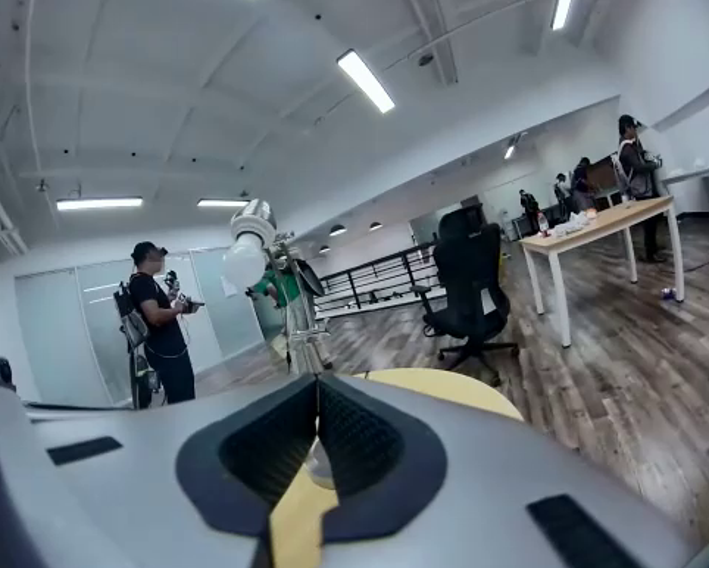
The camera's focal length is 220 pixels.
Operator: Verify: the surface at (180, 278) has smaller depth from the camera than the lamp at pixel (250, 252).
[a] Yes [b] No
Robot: b
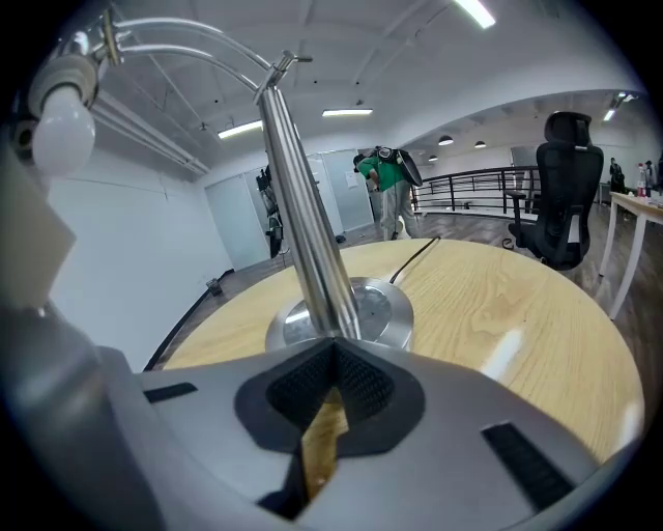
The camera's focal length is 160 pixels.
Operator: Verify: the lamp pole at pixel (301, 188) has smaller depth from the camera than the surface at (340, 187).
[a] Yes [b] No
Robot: a
